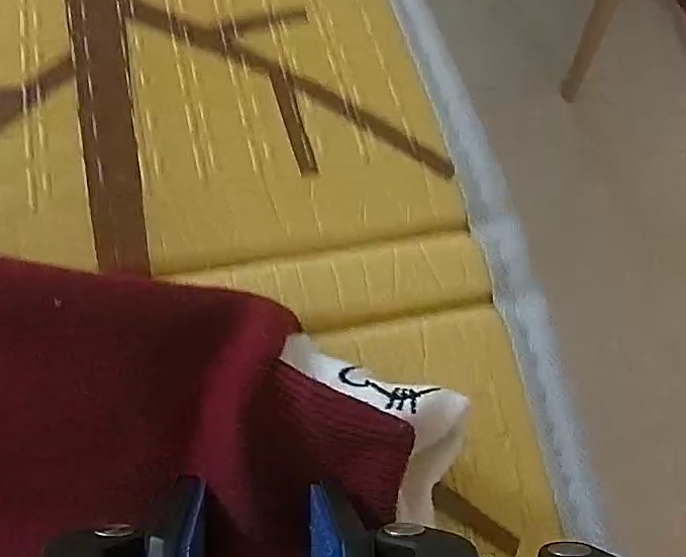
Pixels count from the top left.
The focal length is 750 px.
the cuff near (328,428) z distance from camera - 6.1 inches
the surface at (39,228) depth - 8.6 inches
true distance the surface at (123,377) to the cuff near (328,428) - 2.1 inches
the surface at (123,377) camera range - 6.8 inches
